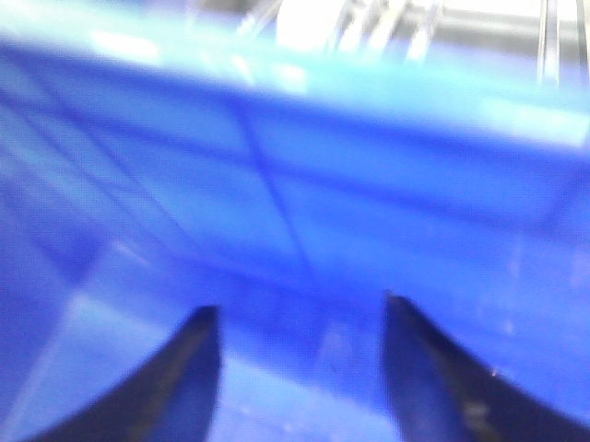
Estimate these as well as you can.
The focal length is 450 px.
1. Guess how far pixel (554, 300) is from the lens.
12 cm
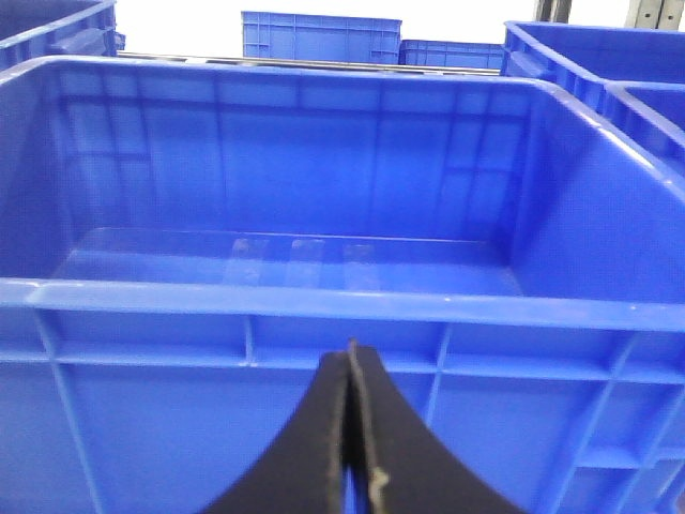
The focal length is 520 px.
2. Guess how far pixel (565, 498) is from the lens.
23 cm
